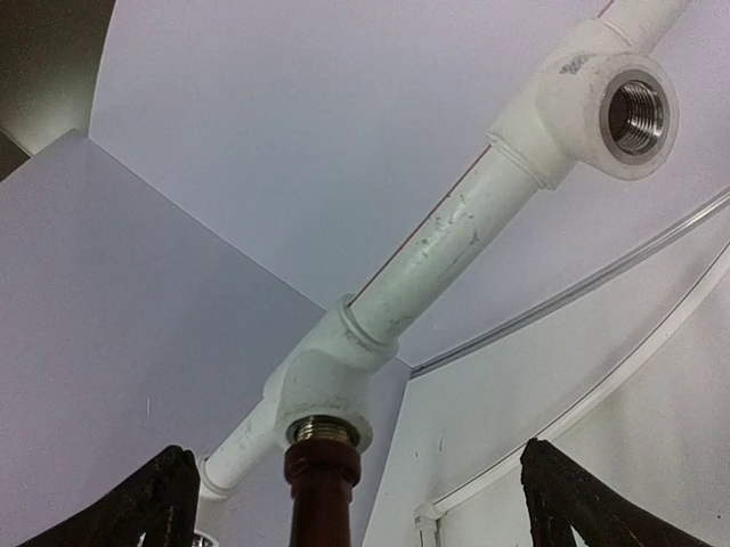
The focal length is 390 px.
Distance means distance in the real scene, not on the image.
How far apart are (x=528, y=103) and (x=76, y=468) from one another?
0.685m

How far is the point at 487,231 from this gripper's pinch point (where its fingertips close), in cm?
8.2

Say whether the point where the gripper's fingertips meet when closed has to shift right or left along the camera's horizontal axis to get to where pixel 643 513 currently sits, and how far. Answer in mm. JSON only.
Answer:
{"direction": "right", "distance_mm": 55}

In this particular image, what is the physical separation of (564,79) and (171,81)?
26.40 inches

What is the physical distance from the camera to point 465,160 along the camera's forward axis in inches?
20.73

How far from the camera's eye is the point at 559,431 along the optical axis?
0.448 m

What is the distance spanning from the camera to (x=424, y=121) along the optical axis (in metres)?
0.505

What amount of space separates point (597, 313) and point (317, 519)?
558 millimetres

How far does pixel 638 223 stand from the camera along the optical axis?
0.501 meters

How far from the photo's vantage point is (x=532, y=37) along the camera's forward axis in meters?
0.382

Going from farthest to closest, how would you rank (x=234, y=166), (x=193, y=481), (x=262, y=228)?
(x=262, y=228), (x=234, y=166), (x=193, y=481)

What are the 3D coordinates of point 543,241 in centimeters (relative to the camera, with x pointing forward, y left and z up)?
(58.5, -30.1, 5.4)

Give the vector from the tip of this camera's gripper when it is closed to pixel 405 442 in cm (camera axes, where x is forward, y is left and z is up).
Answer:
(64.1, -9.5, -28.5)

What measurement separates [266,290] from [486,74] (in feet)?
1.933

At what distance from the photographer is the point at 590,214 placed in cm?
52.5

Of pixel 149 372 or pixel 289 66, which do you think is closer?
pixel 289 66

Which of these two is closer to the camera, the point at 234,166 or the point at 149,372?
the point at 149,372

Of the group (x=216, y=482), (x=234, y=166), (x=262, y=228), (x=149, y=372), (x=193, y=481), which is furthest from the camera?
(x=262, y=228)

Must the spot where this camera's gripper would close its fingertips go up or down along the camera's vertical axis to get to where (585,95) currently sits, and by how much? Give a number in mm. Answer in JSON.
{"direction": "up", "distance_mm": 97}

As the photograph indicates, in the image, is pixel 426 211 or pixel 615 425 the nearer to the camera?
pixel 615 425

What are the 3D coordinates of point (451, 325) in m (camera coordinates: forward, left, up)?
(0.784, -0.193, -0.104)

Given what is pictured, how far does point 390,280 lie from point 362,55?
43.8 centimetres

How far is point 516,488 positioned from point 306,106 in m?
0.618

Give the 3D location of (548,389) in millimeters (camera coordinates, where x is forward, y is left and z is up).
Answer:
(518, -283, -169)

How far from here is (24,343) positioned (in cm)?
47.7

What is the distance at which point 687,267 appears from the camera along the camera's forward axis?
0.403m

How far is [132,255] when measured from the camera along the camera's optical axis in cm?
66.8
